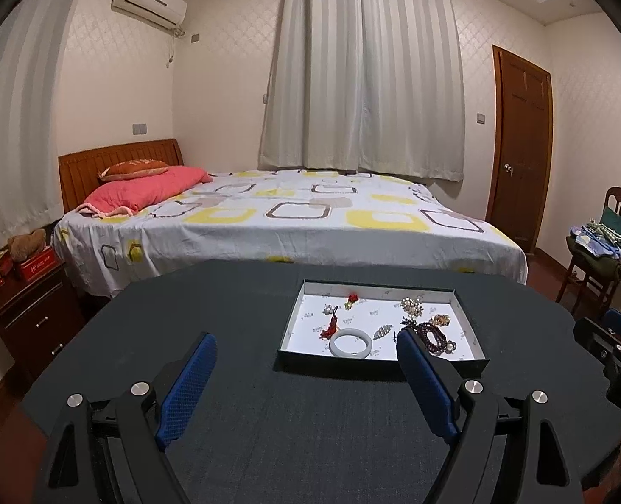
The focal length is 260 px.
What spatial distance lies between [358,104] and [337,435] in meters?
2.02

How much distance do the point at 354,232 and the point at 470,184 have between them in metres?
1.83

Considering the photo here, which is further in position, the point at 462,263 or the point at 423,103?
the point at 423,103

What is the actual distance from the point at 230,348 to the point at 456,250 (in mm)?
660

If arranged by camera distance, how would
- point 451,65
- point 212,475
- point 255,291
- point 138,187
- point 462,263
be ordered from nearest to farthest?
point 212,475, point 255,291, point 462,263, point 138,187, point 451,65

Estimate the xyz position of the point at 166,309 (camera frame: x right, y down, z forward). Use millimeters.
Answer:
(-303, 118, 479)

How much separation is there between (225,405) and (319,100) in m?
1.99

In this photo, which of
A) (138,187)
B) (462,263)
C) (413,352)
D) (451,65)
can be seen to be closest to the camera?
(413,352)

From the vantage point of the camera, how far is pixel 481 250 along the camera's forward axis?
2.224ft

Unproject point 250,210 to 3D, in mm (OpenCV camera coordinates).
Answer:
(-220, -153, 933)

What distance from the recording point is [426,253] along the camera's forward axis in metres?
0.70

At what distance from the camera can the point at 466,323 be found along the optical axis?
40.7 centimetres

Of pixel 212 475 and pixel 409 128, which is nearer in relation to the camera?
pixel 212 475

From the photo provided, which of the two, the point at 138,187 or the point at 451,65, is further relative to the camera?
the point at 451,65

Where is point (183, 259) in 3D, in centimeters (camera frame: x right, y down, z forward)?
(-41.4, 2.0, 77.3)

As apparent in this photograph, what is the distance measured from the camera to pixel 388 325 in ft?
1.43

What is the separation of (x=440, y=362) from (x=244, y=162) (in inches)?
88.00

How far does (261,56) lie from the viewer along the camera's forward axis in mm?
1692

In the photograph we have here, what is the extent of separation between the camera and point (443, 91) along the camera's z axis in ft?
5.23

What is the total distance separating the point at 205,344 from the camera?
0.328 ft

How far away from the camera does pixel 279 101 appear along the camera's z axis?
5.855 feet

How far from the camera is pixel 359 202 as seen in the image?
3.392 ft

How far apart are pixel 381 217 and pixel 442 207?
1.612 ft
